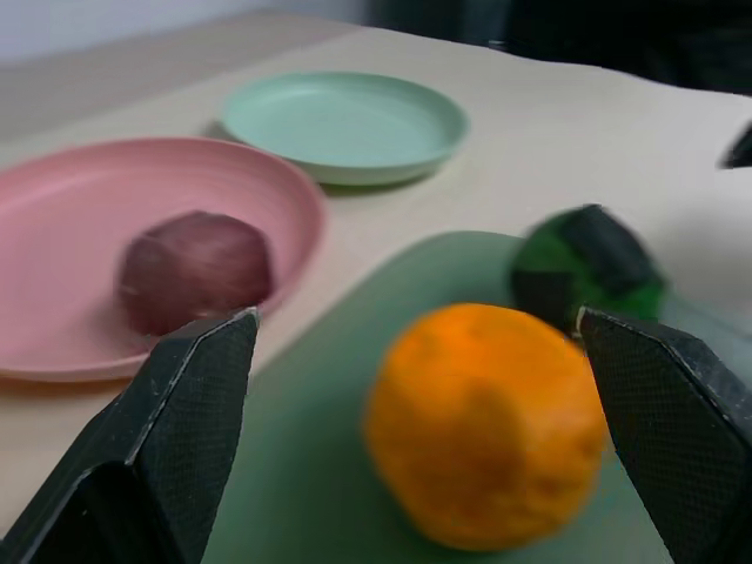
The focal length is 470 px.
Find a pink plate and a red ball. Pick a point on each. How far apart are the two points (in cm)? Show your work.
Pink plate: at (74, 206), depth ≈ 28.1 cm
Red ball: at (200, 264), depth ≈ 18.6 cm
Difference across the image ≈ 12.1 cm
Depth difference = 28.1 − 18.6 = 9.5 cm
Straight-line distance = √(difference across the image² + depth difference²) = √(12.1² + 9.5²) = 15.4 cm
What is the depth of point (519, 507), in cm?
11.9
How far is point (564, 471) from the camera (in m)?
0.119
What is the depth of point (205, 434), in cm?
7.3
